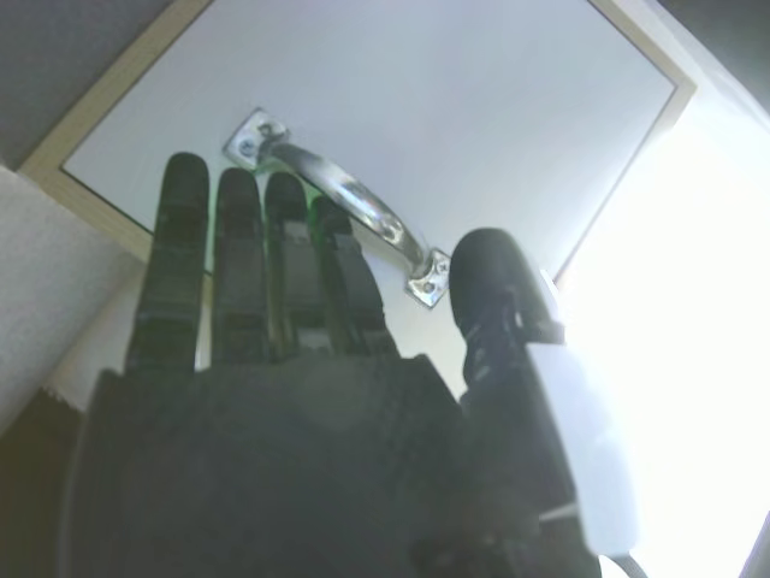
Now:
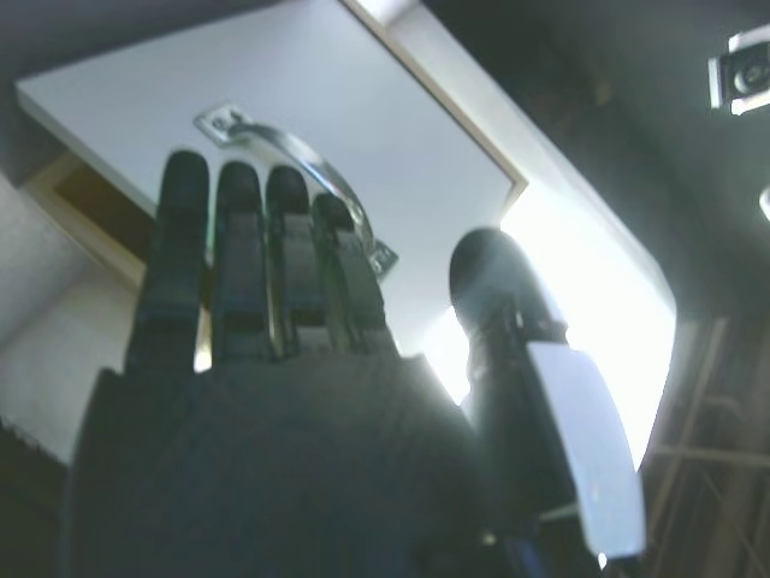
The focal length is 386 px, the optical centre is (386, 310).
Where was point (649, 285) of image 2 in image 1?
out of view
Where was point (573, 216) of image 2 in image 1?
[720, 131]
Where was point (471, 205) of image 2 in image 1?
[614, 126]
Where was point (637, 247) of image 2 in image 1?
out of view
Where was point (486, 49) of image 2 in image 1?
out of view
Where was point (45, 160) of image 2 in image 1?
[36, 134]
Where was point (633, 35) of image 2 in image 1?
out of view
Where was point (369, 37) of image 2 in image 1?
out of view
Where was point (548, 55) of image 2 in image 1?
out of view
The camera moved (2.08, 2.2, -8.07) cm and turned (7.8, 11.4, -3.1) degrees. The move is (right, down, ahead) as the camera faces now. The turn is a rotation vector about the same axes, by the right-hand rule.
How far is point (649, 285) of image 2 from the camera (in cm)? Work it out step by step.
Match in image 1: out of view, so can't triangulate
Depth by eye ~ 73.5 cm
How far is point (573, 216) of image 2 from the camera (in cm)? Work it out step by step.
Match in image 1: (720, 131)
Lens distortion: too large to triangulate
Depth by eye ~ 67.8 cm
